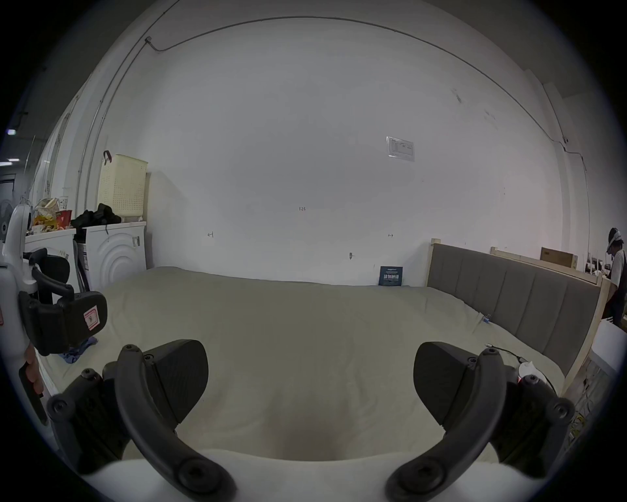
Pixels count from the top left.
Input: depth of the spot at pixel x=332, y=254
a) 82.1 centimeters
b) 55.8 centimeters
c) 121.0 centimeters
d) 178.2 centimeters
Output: c) 121.0 centimeters
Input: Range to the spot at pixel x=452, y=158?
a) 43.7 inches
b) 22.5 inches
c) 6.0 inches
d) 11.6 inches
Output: a) 43.7 inches
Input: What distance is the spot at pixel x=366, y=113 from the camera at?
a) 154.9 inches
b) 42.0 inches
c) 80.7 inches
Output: b) 42.0 inches
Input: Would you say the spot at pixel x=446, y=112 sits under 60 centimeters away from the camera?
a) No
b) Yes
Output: a) No
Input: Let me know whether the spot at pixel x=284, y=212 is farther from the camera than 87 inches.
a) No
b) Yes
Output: a) No
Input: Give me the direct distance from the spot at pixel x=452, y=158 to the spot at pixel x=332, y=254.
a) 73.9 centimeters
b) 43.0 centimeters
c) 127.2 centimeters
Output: c) 127.2 centimeters
